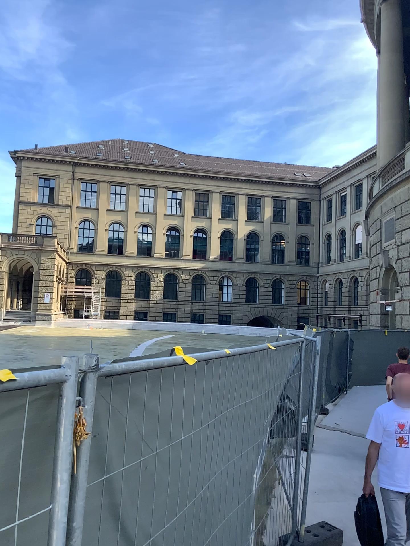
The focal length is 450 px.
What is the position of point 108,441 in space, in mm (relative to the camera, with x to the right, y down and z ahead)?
(-305, 559, 1454)

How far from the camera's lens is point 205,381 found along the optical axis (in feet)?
7.26

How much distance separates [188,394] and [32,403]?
1.07 m

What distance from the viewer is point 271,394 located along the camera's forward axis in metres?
3.22

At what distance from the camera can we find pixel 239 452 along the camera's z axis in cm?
276

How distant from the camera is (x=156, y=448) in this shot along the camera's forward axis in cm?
189

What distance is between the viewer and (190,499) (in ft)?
7.46

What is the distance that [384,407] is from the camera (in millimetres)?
3688

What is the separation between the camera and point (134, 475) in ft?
6.07

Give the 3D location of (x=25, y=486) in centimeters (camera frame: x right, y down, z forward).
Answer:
(-48, 59, 122)

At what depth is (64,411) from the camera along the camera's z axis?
1.12m

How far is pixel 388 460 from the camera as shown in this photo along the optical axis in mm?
3641

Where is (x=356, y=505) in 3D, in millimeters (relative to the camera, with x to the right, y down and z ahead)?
(1268, 1986, 3781)

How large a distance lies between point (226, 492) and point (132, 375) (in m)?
1.79
